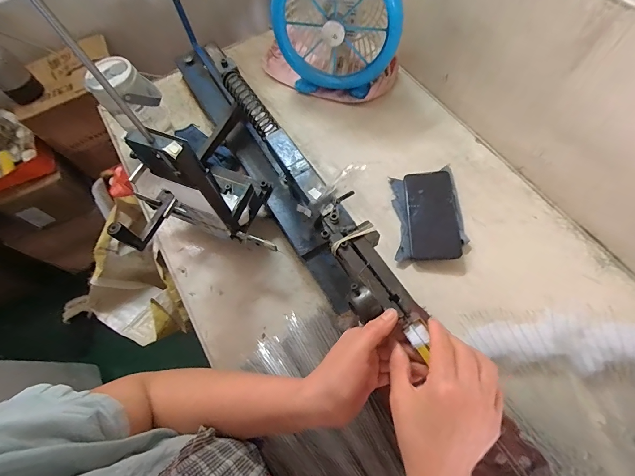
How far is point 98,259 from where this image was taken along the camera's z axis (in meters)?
0.597

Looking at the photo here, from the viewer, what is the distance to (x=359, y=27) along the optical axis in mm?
646

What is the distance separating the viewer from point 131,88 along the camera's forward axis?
1.763 ft

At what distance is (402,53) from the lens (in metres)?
0.684

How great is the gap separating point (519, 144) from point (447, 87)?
17.9cm

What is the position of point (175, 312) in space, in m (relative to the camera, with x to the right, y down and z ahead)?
(-0.270, 0.142, 0.609)

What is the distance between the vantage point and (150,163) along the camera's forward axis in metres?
0.358

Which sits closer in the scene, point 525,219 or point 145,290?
point 525,219

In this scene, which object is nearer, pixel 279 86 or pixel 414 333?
pixel 414 333

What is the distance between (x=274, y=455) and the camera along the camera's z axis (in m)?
0.393

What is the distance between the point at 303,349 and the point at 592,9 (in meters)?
0.553

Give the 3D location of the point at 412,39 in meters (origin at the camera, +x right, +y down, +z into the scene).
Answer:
(0.192, -0.403, 0.651)

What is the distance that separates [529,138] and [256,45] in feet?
1.987

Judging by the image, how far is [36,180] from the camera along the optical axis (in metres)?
0.956

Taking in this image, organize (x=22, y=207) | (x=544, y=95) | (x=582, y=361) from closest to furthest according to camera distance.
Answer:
(x=582, y=361) < (x=544, y=95) < (x=22, y=207)

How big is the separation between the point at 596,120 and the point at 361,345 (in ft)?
1.459

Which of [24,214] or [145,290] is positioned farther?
[24,214]

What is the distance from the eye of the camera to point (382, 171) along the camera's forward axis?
0.592 m

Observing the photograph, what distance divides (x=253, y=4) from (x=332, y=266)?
1.072 meters

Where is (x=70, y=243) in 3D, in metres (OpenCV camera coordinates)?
(-0.917, 0.019, 1.192)

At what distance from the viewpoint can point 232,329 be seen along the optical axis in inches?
19.56

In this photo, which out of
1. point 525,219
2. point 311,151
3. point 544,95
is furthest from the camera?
point 311,151

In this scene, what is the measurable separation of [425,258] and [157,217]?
0.422m
